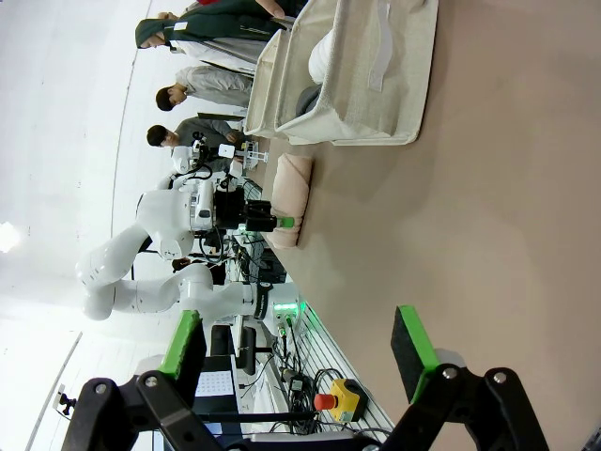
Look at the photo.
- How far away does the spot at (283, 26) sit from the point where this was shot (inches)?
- 77.5 in
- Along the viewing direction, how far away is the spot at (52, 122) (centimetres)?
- 380.3 cm
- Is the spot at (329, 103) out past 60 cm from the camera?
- nope
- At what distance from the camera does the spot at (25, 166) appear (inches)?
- 146.4 in
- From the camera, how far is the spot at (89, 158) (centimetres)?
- 415.5 cm
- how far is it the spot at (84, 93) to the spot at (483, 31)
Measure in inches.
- 208.7 in
